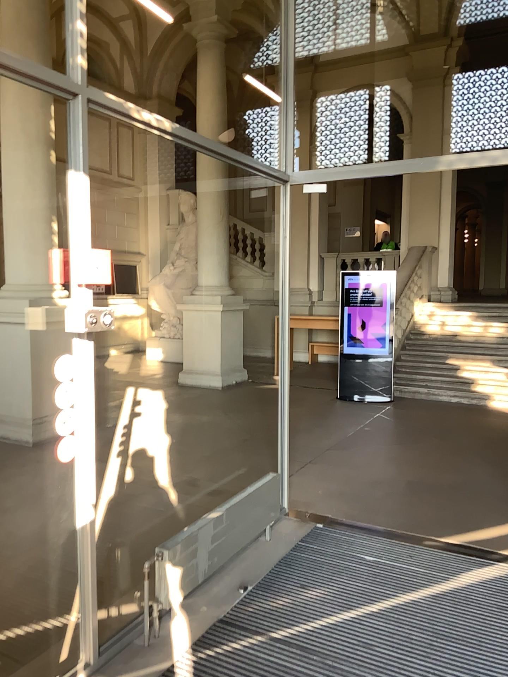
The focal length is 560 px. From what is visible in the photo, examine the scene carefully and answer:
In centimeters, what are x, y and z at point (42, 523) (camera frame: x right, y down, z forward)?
(-138, 126, 369)

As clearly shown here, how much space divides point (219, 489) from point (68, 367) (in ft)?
8.44

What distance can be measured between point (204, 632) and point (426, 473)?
277 cm

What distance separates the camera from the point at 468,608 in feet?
9.09

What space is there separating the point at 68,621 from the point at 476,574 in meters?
2.13

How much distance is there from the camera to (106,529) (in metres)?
3.58

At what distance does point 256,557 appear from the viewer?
127 inches

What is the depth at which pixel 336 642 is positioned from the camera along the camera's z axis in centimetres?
250

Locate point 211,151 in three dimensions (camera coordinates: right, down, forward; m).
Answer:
(-0.21, -0.93, 2.89)

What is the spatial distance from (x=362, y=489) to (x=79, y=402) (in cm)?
287

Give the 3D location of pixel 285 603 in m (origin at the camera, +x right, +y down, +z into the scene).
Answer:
(0.16, 1.36, 2.81)

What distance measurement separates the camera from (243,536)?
3.21 metres

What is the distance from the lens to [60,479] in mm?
4496

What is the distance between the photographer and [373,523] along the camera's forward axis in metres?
3.76

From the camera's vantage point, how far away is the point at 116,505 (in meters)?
3.91

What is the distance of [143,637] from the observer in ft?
8.27
